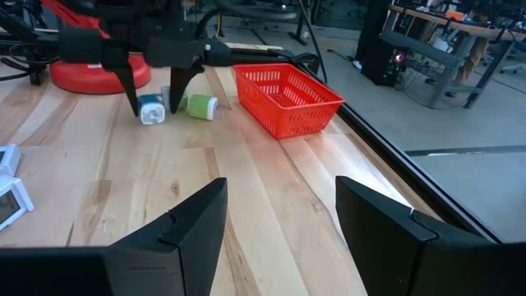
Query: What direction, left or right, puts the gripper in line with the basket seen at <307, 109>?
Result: Right
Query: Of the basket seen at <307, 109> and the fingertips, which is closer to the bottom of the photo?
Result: The fingertips
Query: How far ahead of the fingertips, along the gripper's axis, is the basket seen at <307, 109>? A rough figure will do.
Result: 25 centimeters
